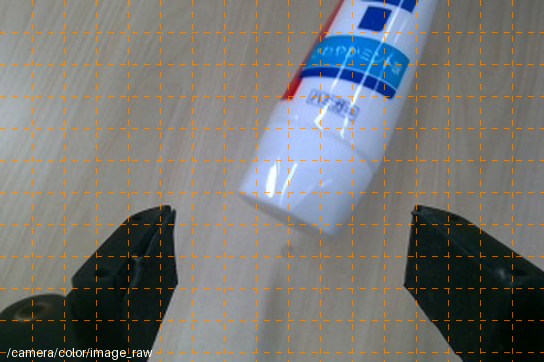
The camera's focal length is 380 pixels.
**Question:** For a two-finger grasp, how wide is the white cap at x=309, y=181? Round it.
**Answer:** roughly 3cm

